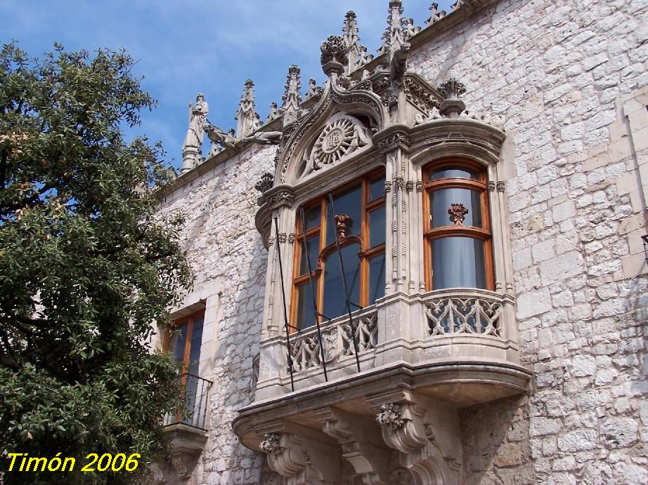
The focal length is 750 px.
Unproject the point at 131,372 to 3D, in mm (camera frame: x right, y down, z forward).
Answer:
(-2192, 1478, 8516)

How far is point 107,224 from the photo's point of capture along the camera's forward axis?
8828 millimetres

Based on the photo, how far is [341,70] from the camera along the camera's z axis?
38.2 feet

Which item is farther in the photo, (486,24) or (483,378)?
(486,24)

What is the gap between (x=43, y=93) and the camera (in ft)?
30.4

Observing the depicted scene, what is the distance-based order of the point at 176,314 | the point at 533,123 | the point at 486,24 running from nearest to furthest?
the point at 533,123
the point at 486,24
the point at 176,314

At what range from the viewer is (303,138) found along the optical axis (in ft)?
37.2

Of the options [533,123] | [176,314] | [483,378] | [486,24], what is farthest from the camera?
[176,314]

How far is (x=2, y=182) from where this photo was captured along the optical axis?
28.5ft

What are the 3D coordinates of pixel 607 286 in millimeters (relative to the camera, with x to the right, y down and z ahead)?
(3060, 470, 8086)

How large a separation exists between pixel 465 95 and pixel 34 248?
662cm

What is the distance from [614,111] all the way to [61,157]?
6642 mm

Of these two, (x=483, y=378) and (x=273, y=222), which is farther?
(x=273, y=222)

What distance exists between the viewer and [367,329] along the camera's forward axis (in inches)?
347

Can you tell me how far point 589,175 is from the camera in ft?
29.0

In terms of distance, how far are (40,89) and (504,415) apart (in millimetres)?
6770

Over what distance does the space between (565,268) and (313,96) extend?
694cm

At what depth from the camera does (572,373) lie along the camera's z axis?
7.95 m

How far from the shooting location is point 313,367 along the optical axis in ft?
30.0

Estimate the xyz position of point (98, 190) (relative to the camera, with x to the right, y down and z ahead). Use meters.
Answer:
(-2.70, -0.62, 8.99)

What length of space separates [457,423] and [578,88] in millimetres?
4530

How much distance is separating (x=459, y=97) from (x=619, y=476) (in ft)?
19.4

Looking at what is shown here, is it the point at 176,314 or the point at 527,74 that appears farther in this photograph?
the point at 176,314
